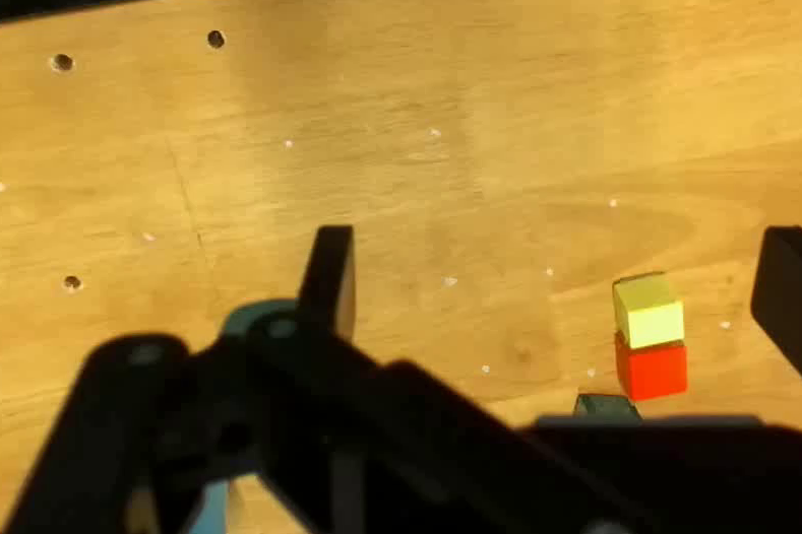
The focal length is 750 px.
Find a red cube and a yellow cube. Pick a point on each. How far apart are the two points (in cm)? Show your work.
Red cube: pixel (652, 373), depth: about 48.8 cm
Yellow cube: pixel (650, 313), depth: about 46.8 cm
Gap across the image: about 4.3 cm
Depth gap = 48.8 - 46.8 = 2.0 cm
Straight-line distance = sqrt(gap across the image^2 + depth gap^2) = sqrt(4.3^2 + 2.0^2) = 4.7 cm
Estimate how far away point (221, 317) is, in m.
0.462
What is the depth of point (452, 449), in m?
0.082
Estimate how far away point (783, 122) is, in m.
0.453
